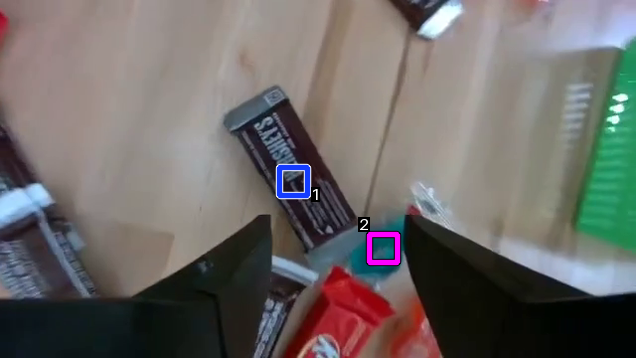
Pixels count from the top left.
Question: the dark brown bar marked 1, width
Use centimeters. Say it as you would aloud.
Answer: Three centimetres.

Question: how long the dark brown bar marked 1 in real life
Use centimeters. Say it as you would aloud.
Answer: Eight centimetres.

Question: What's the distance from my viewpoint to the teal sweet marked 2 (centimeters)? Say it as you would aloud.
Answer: Sixteen centimetres.

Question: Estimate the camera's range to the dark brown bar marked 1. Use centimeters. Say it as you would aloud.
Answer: Fifteen centimetres.

